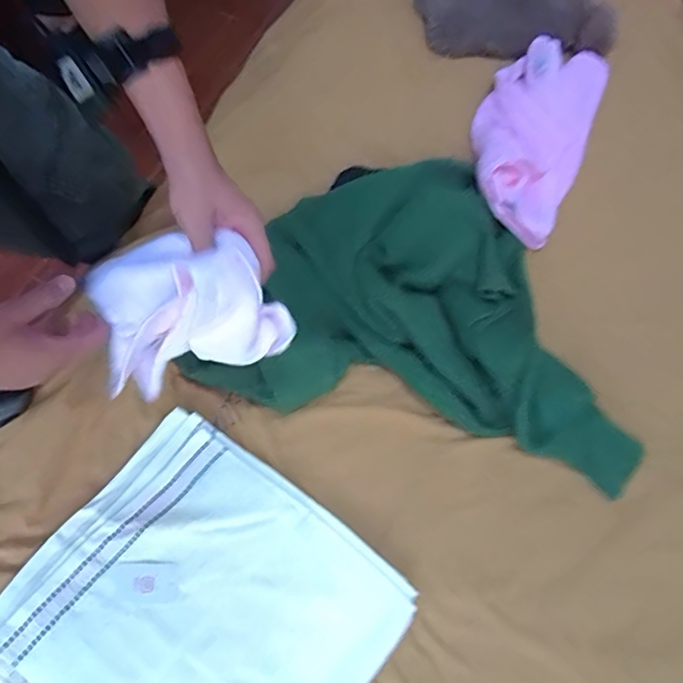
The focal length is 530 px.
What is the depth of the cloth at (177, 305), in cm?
51.6
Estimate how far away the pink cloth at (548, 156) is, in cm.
78.7
